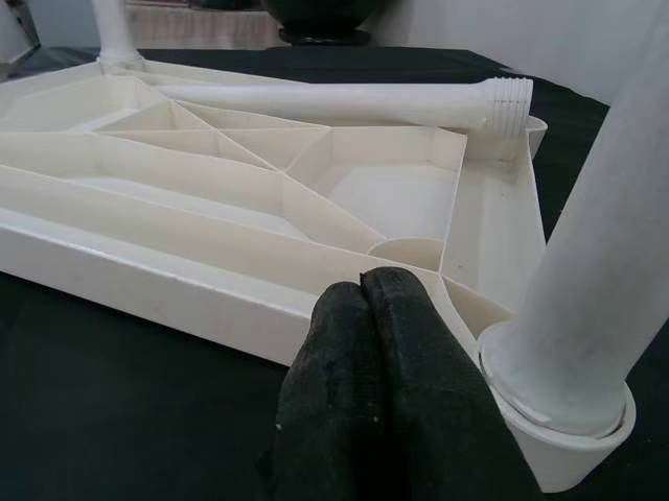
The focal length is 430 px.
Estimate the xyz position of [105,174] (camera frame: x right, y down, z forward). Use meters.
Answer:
(-0.151, -0.049, 0.275)

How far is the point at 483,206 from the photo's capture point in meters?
0.278

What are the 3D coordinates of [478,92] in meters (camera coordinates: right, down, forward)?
(0.098, -0.112, 0.301)

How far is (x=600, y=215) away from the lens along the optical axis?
0.326 ft

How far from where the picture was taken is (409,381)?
0.199ft

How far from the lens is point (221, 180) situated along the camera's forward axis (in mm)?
251

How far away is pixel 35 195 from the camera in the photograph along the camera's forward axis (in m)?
0.219

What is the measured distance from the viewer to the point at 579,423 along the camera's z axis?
11.9 cm

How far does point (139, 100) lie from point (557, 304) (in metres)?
0.425

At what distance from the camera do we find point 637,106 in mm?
90

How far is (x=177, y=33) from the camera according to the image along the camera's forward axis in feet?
3.768

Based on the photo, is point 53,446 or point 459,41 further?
point 459,41

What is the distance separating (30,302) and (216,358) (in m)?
0.095

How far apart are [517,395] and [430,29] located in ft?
3.192

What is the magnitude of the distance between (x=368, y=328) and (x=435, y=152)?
0.269 metres

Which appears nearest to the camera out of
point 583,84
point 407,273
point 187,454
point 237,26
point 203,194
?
point 407,273

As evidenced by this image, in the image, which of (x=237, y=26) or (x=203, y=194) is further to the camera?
(x=237, y=26)

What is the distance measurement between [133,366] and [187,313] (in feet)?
0.101

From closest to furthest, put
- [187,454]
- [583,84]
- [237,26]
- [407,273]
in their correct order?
1. [407,273]
2. [187,454]
3. [583,84]
4. [237,26]

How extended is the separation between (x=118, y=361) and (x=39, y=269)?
0.192ft

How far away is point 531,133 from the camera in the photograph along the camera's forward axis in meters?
0.314

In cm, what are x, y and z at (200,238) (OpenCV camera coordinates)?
(-6.3, -0.6, 19.5)
